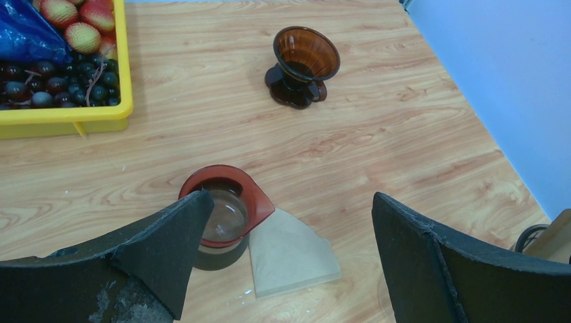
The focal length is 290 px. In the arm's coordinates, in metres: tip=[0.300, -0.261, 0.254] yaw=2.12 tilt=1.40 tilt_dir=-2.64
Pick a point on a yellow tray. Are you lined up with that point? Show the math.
Yellow tray: at (30, 122)
Spot straight below the gripper: (233, 270)
Gap right in the picture ≈ -0.235 m
Gap up in the picture ≈ 0.130 m
Picture right, in the arm's axes = (cos(yaw), sin(yaw)) = (cos(2.12), sin(2.12)) = (-0.522, 0.853)
Picture up, in the arm's axes = (-sin(yaw), cos(yaw)) = (-0.853, -0.522)
Move = gap right × picture right + gap up × picture up = -0.235 × (-0.522, 0.853) + 0.130 × (-0.853, -0.522) = (0.012, -0.268) m
New position = tip + move = (0.300, -0.261) + (0.012, -0.268) = (0.312, -0.529) m
Distance to move = √(0.012² + (-0.268)²) = 0.268 m
Lined up (within 0.02 m)? 0.268 ≥ 0.02, so no
